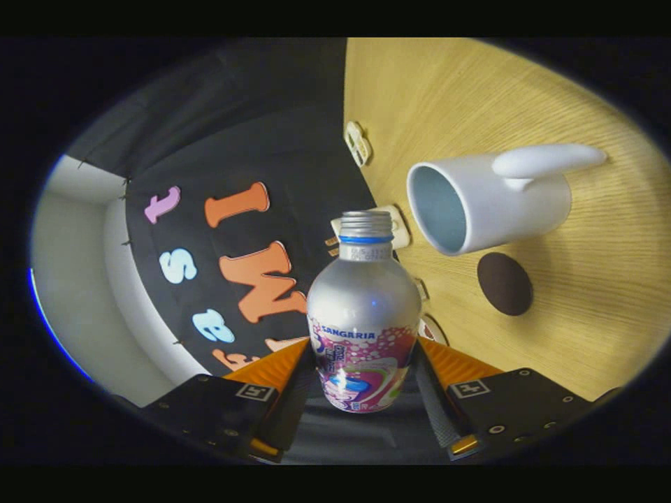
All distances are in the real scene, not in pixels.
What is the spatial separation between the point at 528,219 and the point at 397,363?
0.349 ft

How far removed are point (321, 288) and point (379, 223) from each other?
0.045 metres

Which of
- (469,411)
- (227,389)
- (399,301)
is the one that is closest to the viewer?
(469,411)

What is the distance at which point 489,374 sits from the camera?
7.1 cm

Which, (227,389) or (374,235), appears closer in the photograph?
(227,389)

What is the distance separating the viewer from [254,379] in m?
0.086

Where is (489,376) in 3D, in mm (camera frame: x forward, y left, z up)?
(64, -62, -58)

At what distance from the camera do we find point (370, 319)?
0.313 feet

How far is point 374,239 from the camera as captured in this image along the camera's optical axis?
0.338 ft

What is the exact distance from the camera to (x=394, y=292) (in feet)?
0.328

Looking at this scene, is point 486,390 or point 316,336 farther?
point 316,336

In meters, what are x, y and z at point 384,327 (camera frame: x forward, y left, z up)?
(0.096, -0.022, -0.040)

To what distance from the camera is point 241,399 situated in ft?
0.207

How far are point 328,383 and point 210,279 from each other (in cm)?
75.2

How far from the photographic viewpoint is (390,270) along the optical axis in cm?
10.6

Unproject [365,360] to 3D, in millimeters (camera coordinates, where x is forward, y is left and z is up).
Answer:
(101, -14, -62)

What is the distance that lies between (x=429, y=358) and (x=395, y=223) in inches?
12.81

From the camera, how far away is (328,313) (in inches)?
4.01

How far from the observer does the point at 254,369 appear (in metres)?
0.095

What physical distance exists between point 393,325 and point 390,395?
7.0cm

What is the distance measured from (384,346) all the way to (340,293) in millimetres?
37

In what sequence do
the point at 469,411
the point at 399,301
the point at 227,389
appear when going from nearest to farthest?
the point at 469,411 < the point at 227,389 < the point at 399,301

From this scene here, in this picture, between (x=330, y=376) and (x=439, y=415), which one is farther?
(x=330, y=376)
